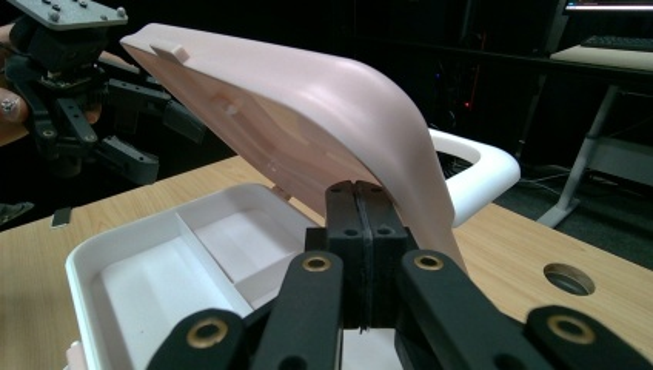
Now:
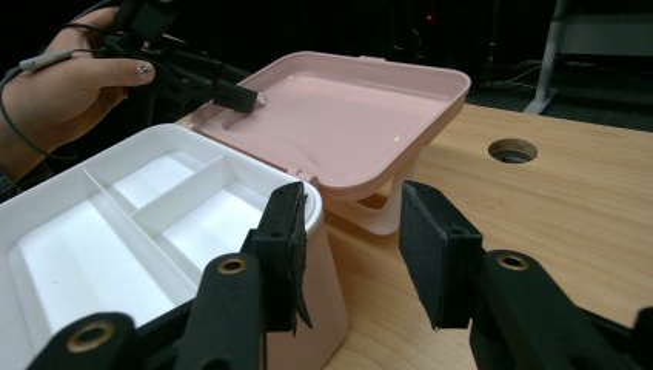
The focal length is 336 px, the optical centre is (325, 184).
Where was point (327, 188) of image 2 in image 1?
hidden
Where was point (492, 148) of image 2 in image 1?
[546, 269]
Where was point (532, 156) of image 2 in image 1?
[587, 289]
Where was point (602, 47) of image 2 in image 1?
[632, 172]
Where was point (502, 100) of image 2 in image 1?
[524, 198]
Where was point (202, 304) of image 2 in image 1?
on the gripper
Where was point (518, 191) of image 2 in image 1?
hidden
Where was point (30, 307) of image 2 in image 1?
[116, 356]
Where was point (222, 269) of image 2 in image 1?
on the gripper
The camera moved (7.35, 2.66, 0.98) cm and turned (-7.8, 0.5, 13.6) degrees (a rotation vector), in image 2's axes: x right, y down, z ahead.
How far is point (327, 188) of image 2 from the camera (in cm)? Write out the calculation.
Same point in image 1: hidden, so can't triangulate
Estimated depth: about 20.5 cm
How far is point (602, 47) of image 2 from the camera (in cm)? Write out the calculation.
Same point in image 1: (632, 172)
Lens distortion: small
With the camera's turn undone = (632, 172) rotated by (7.8, -0.5, -13.6) degrees = (618, 53)
Disparity in x = 618 - 602 = 16 px
Pixels from centre = 618 - 325 = 293 px
Depth = (focal length * move right - pixels from centre * move ahead) / disparity = (336 * 7.35 - 293 * 0.98) / 16 = (2469.6 - 287.14) / 16 = 2182.46 / 16 = 136.4 cm
